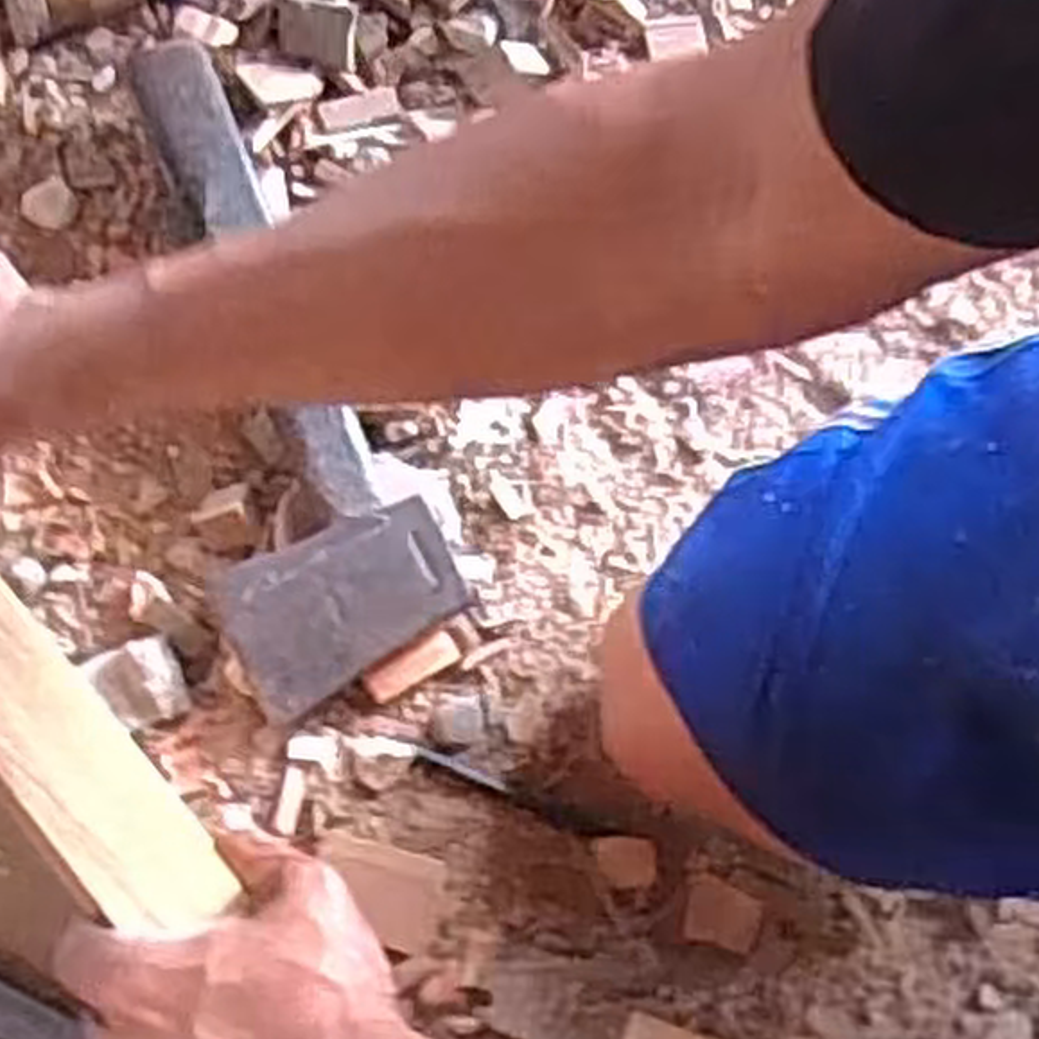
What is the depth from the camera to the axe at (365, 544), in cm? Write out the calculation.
Edges: (137, 52), (431, 636)
Real size parallel to the image plane ≈ 32.0 cm
Apparent size = √((431 - 137)² + (636 - 52)²) = 654 px
Focal length ≈ 1410 px
Distance = focal length × real size / apparent size = 1410 × 32.0 / 654 = 69.0 cm
